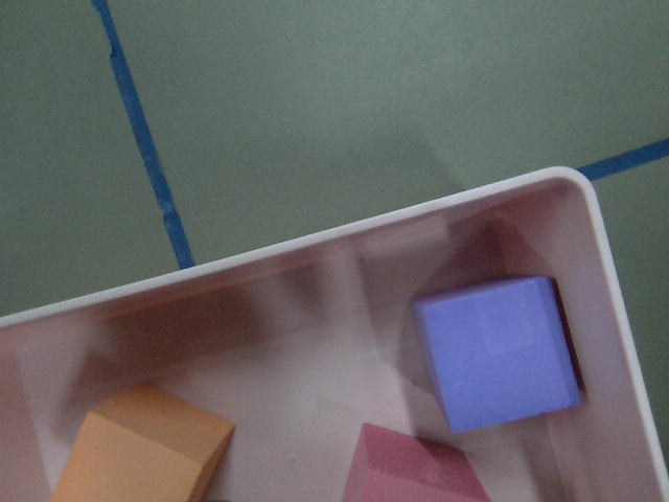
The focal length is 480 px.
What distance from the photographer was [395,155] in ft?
0.963

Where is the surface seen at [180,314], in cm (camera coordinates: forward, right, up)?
(29.6, -9.5, -4.0)

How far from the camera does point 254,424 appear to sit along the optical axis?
0.295m

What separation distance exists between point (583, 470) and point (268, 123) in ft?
0.856

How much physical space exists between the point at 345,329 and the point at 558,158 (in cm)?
16.4

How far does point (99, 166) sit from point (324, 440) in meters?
0.219

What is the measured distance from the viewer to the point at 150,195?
30.0 cm

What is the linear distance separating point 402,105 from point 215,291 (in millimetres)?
161

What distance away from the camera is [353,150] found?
0.966ft

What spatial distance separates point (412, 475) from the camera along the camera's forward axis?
0.238 metres

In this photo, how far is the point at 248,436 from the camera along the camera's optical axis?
0.295 m

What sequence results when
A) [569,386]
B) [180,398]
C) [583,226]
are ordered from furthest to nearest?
[180,398]
[569,386]
[583,226]

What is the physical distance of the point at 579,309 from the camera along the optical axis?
0.695 ft

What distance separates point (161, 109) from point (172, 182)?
4.6 centimetres

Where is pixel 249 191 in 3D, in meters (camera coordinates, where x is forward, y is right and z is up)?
(0.297, -0.053, 0.035)

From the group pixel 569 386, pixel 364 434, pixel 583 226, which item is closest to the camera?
pixel 583 226

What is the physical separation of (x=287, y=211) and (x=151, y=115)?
104 millimetres

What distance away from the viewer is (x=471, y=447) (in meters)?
0.289

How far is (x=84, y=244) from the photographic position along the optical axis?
301mm

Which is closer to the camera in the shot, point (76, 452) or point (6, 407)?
point (76, 452)

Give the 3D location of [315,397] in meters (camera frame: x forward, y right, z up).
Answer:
(0.293, -0.013, -0.090)

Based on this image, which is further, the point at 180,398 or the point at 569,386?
the point at 180,398

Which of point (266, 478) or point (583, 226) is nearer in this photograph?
point (583, 226)
